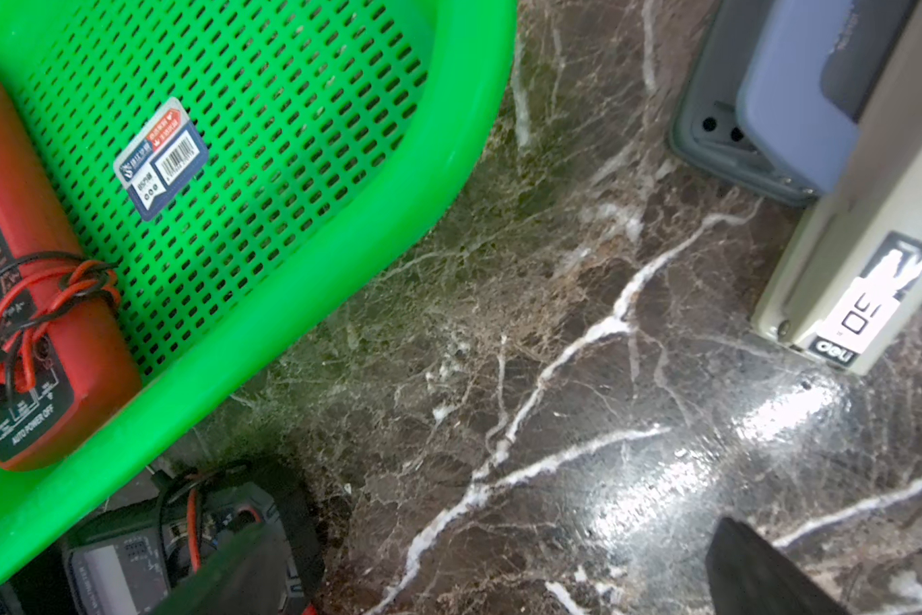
Q1. Judged from the camera's view, is the sentence 'the red multimeter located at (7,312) is not on the gripper's right' true or false?
A1. true

Q2. If this photo were printed on thin paper and viewed from the printed side, on which side would the red multimeter be: right or left?
A2. left

Q3. To reach the green basket located at (316,11) from the image centre, should the gripper move towards or away from the image's right edge?
A3. away from

